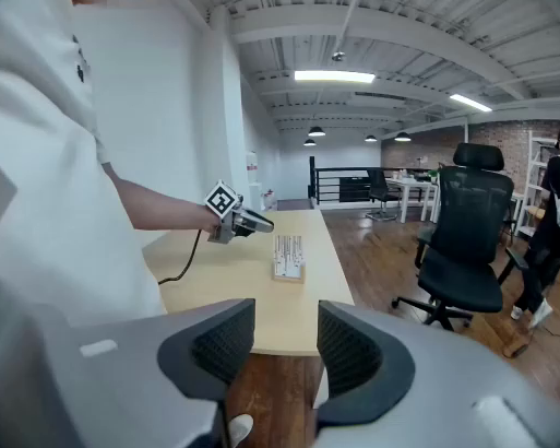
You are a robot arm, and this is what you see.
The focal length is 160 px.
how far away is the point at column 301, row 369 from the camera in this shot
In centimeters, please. 79.2 centimeters or so.
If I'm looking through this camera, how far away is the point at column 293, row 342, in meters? Close to 0.303 meters.
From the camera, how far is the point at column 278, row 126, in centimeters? Its depth is about 506.8 centimeters.
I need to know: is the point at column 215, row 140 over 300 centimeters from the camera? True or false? false
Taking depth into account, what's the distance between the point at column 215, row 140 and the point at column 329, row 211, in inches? roughly 109.7 inches
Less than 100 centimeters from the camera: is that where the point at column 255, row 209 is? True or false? false
